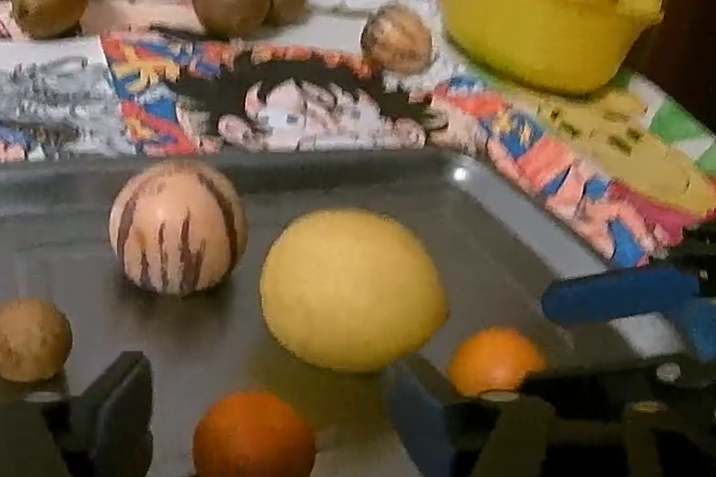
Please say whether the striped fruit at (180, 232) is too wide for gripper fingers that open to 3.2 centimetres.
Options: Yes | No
Yes
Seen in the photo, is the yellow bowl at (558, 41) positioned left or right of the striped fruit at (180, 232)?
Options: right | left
right
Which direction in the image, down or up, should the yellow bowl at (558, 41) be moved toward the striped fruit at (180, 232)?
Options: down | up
down
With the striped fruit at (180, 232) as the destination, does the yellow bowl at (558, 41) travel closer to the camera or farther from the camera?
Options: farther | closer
closer
